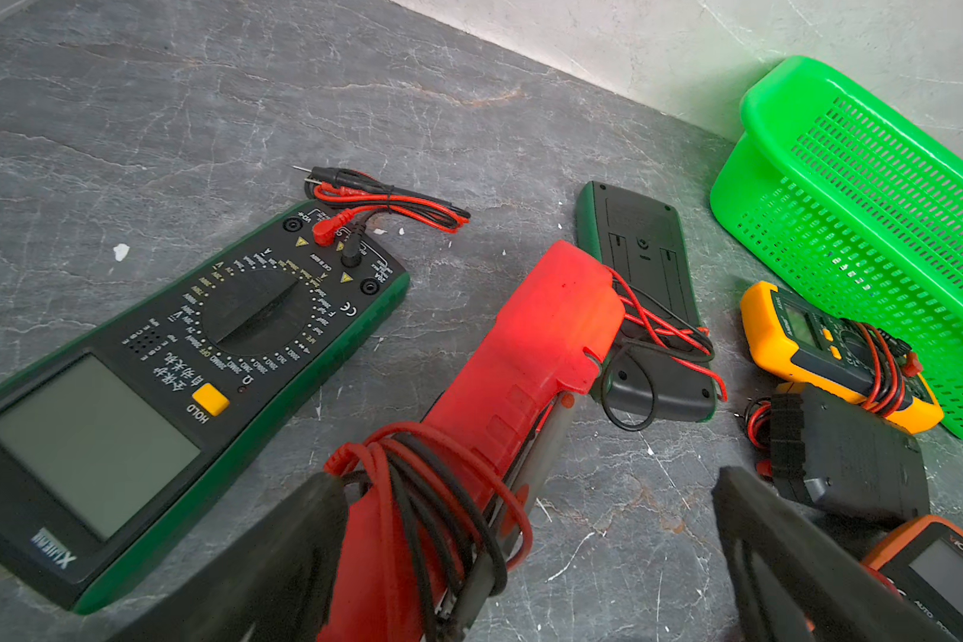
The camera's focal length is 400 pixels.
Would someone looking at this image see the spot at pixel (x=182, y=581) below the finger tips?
Yes.
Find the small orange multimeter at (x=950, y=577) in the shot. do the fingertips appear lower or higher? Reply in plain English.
The fingertips are higher in the shot.
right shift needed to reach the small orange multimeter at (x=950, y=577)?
yes
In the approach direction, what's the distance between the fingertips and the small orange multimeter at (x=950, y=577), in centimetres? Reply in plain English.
Depth-wise, along the approach, the small orange multimeter at (x=950, y=577) lies in front of the fingers by 5.3 cm.
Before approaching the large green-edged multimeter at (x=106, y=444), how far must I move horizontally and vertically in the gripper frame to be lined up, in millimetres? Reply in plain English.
In gripper coordinates, pointing the fingers straight at the large green-edged multimeter at (x=106, y=444) calls for a shift of 163 mm left and 36 mm down.
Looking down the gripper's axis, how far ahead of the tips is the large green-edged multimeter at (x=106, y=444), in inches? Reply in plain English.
The remaining forward travel before the fingers are even with the large green-edged multimeter at (x=106, y=444) is 1.8 in.
